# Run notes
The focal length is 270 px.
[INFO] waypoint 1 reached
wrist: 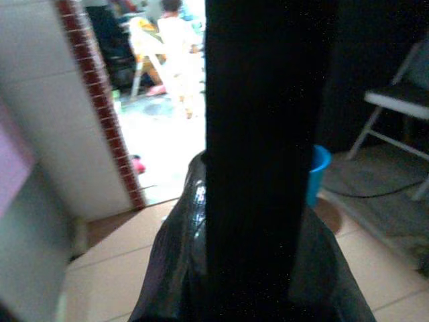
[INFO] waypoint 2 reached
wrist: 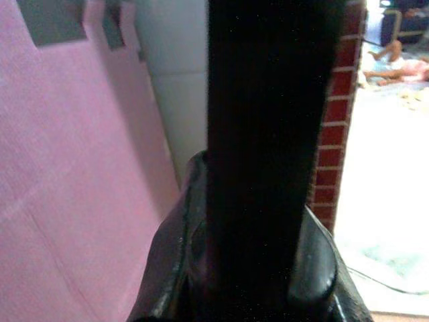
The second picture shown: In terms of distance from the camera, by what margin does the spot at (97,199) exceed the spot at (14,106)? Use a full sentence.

The extra depth of the spot at (97,199) over the spot at (14,106) is 3.1 inches.

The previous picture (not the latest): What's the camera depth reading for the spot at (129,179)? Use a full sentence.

From the look of it, the spot at (129,179) is 51.4 inches from the camera.

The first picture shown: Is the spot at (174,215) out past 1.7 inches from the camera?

yes

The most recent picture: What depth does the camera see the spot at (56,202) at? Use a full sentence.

The range from the camera to the spot at (56,202) is 8.6 inches.

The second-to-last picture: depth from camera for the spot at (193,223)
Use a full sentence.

The image puts the spot at (193,223) at a depth of 2.5 inches.

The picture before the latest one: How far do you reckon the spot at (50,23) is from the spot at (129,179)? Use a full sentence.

distance from the spot at (50,23) to the spot at (129,179) is roughly 26.9 inches

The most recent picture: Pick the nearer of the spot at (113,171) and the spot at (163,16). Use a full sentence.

Of the spot at (113,171) and the spot at (163,16), the lower depth value goes to the spot at (113,171).

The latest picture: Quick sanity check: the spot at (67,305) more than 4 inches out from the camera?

yes

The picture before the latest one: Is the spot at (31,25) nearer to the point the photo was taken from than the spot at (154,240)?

no

